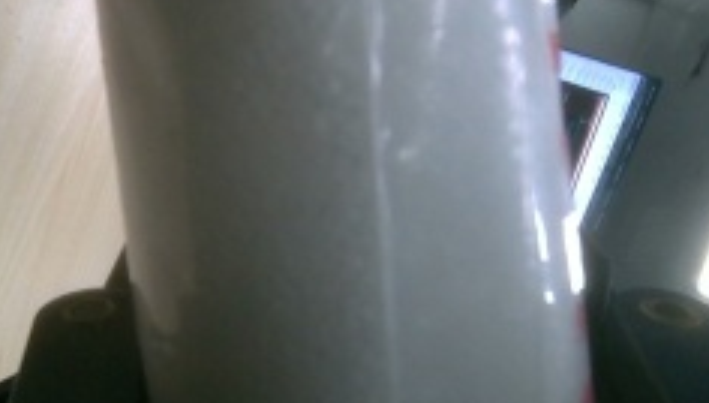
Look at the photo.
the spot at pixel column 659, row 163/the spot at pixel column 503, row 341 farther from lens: spot at pixel column 659, row 163
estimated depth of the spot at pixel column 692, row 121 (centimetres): 396
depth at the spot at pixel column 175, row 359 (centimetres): 6
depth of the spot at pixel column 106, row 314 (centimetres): 7
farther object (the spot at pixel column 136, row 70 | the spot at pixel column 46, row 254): spot at pixel column 46, row 254
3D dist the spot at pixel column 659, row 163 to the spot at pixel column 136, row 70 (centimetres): 444
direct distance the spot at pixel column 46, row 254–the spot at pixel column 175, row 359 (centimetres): 30
